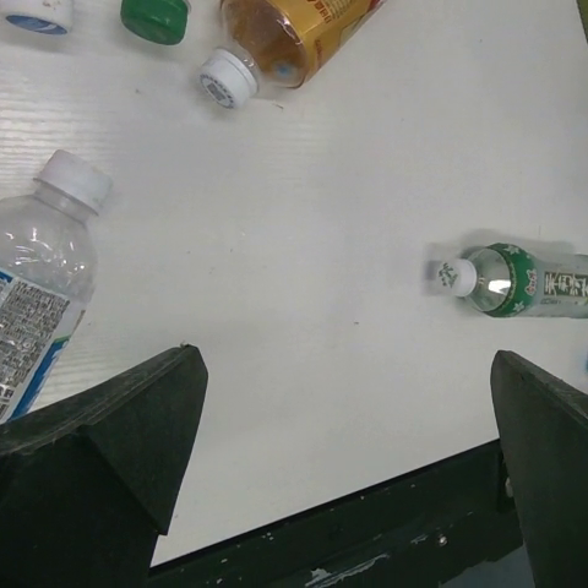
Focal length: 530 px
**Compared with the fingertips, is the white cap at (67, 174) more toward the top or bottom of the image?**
top

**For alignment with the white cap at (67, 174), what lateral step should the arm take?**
left: 5.4 in

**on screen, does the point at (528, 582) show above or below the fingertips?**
below

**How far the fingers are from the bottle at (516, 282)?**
approximately 12.5 in

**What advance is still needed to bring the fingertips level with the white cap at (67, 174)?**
approximately 4.8 in

